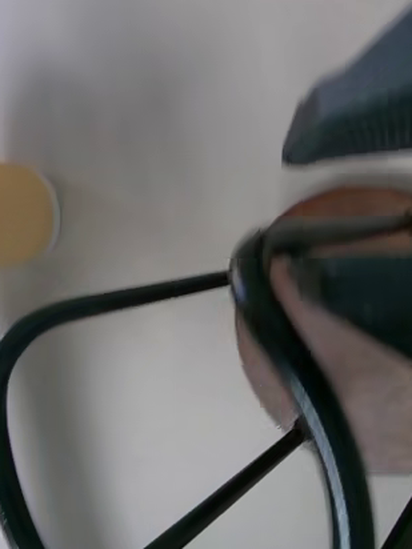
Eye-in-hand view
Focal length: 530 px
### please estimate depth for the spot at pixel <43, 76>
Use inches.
That's 11.2 inches.

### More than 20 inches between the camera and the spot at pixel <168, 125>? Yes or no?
no

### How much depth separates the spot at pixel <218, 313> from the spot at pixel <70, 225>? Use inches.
The spot at pixel <70, 225> is 1.9 inches farther back.

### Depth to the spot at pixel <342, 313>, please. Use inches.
3.0 inches.

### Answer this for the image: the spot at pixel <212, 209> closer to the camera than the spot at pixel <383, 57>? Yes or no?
no

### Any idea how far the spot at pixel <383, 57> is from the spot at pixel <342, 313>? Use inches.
roughly 1.4 inches

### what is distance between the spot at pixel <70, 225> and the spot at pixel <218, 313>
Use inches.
roughly 4.0 inches

